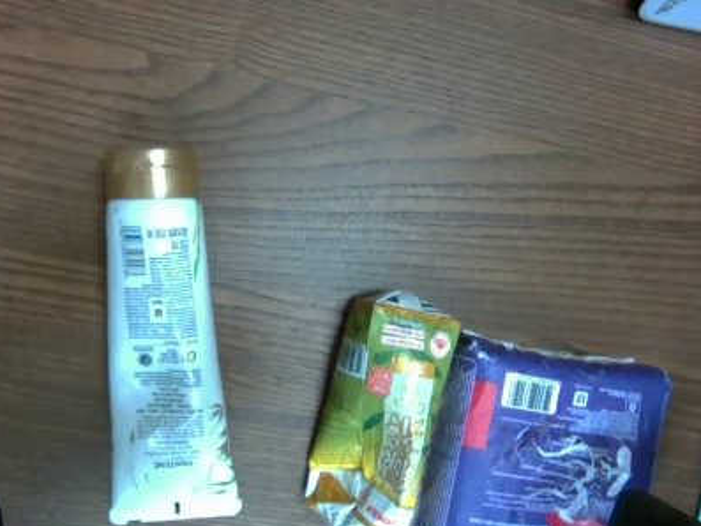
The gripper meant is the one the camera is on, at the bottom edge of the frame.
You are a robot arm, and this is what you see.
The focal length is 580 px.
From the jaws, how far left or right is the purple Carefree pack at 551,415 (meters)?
0.144 m to the right to line up with the purple Carefree pack at 551,415.
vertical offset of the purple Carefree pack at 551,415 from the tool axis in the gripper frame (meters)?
The up/down offset of the purple Carefree pack at 551,415 from the tool axis, in the end effector's frame, is 0.115 m down.
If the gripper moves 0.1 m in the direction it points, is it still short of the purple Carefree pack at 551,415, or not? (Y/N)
Y
